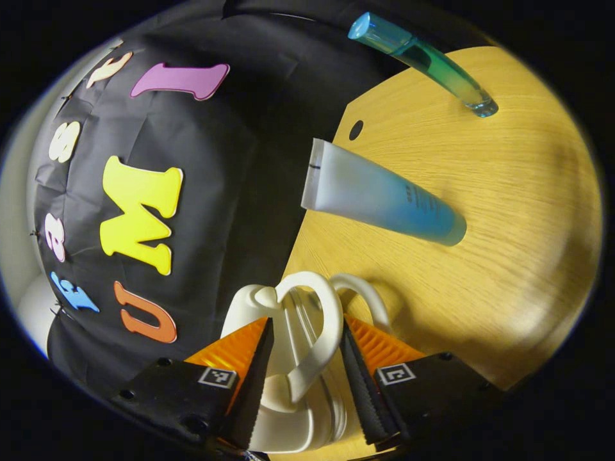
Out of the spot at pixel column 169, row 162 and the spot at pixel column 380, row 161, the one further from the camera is the spot at pixel column 169, row 162.
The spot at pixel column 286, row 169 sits 46 centimetres from the camera.
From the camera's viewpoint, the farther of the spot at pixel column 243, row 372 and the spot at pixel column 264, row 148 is the spot at pixel column 264, row 148.
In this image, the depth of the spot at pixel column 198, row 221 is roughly 44 centimetres.
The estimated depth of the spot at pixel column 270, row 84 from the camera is 37 centimetres.
